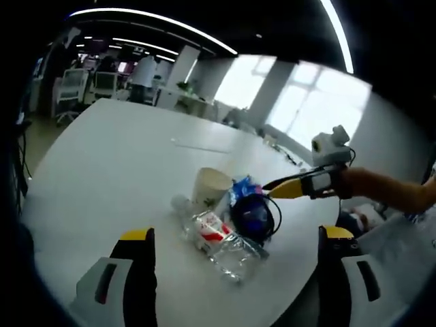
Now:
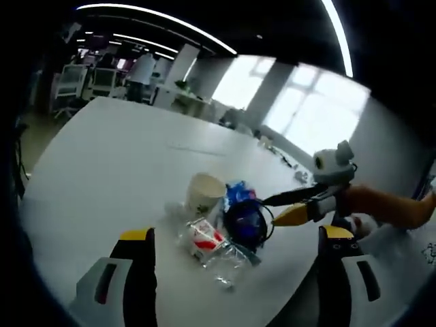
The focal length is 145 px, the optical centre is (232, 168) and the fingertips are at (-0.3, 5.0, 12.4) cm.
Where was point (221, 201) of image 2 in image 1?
[228, 196]
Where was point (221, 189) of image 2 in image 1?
[228, 182]
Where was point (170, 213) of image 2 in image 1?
[176, 208]
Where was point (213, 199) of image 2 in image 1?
[220, 191]
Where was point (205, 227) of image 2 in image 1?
[212, 220]
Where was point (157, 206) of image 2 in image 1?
[162, 201]
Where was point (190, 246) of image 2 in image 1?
[197, 240]
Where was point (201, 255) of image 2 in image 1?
[209, 248]
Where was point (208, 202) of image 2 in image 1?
[215, 195]
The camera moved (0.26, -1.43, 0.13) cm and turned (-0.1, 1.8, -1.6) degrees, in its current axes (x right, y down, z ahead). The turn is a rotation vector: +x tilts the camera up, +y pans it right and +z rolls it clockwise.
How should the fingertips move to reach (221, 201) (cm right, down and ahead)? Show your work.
In image 1: (228, 196)
Lens distortion: small
Without the rotation = (228, 196) rotated by (0.1, -1.8, 1.6) degrees = (223, 196)
Parallax in y = 196 - 201 = -5 px, too small to triangulate
Estimated depth ≈ 35.9 cm
Right of the camera ≈ -2.6 cm
Down from the camera ≈ 8.6 cm
From the fingertips = (right, down, depth) - fingertips = (-2.6, 8.6, 35.9) - (-0.3, 5.0, 12.4) = (-2.3, 3.6, 23.5) cm
If I closed now, would that point be between the fingertips? no
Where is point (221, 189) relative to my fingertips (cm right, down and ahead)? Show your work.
In image 1: (228, 182)
Lens distortion: small
Without the rotation = (228, 182) rotated by (0.1, -1.8, 1.6) degrees = (223, 182)
Parallax in y = 182 - 189 = -7 px, too small to triangulate
Estimated depth ≈ 27.8 cm
Right of the camera ≈ -2.0 cm
Down from the camera ≈ 4.2 cm
From the fingertips = (right, down, depth) - fingertips = (-2.0, 4.2, 27.8) - (-0.3, 5.0, 12.4) = (-1.7, -0.8, 15.4) cm
If I closed now, would that point be between the fingertips? no
